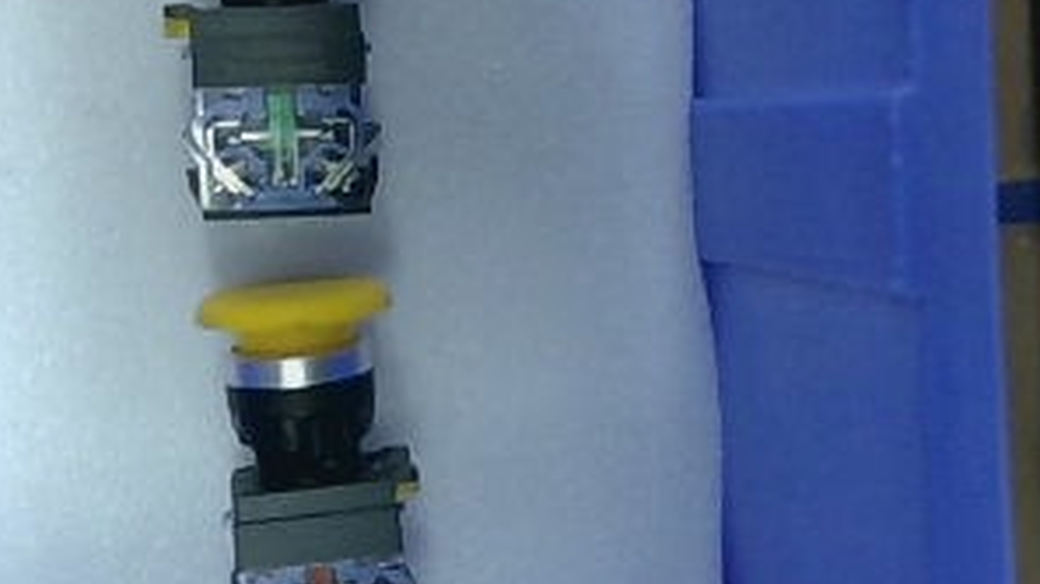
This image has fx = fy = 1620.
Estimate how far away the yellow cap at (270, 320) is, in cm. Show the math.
Real size ≈ 3.2 cm
Edge pixels: (208, 325), (376, 313)
Size in pixels = √((376 - 208)² + (325 - 313)²) = 168 px
Depth = focal length × real size / size in pixels = 1620 × 3.2 / 168 = 30.9 cm
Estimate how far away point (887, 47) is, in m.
0.234
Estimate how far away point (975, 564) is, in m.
0.235
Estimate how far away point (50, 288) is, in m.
0.334
